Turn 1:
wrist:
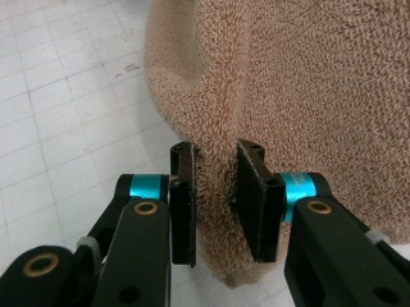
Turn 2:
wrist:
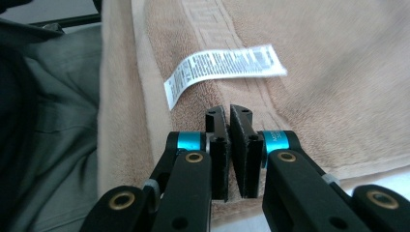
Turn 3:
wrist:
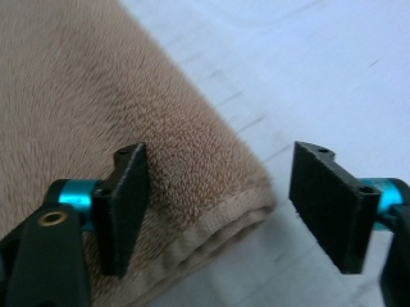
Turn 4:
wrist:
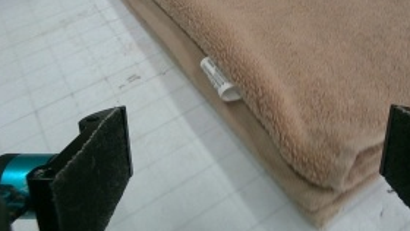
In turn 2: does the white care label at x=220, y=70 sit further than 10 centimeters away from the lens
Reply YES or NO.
YES
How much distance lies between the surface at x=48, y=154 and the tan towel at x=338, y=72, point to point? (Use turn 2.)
33 centimeters
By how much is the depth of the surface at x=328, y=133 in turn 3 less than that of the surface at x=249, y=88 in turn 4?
3 centimeters
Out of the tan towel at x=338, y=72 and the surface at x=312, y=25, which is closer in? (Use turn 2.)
The tan towel at x=338, y=72
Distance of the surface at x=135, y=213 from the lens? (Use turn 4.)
16 centimeters
